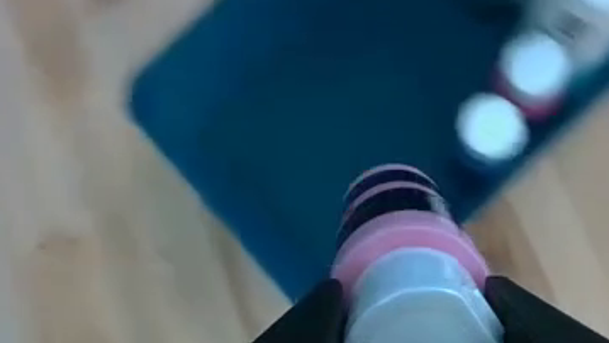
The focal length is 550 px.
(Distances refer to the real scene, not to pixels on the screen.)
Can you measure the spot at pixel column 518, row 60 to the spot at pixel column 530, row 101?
about 2.0 centimetres
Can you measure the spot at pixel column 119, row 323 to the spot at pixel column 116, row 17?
about 20.8 centimetres
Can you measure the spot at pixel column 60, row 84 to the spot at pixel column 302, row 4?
about 17.9 centimetres
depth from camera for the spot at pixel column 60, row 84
about 41.0 centimetres
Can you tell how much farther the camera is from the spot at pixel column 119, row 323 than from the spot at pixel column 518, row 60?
about 13.8 centimetres
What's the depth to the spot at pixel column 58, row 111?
about 40.7 centimetres
